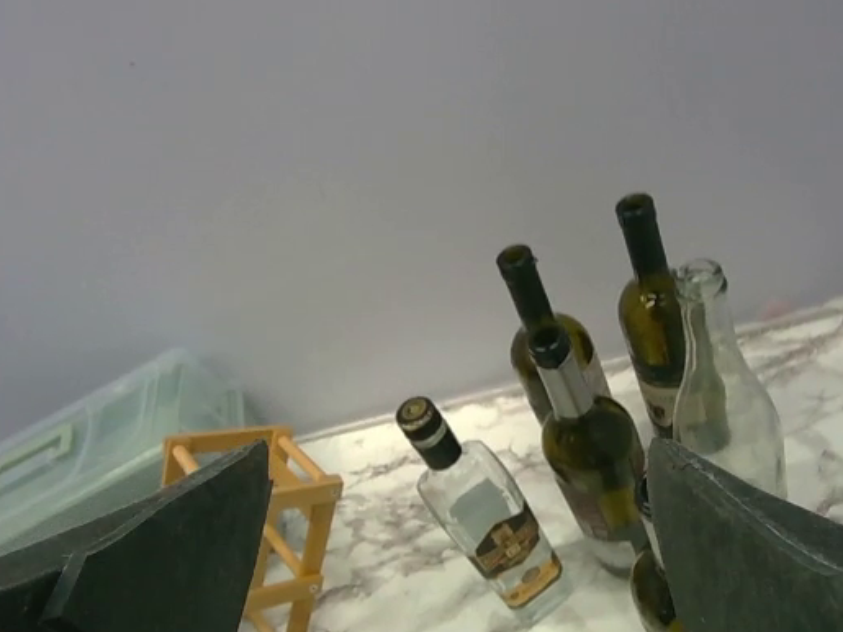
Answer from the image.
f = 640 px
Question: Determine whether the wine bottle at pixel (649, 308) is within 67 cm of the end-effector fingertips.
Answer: yes

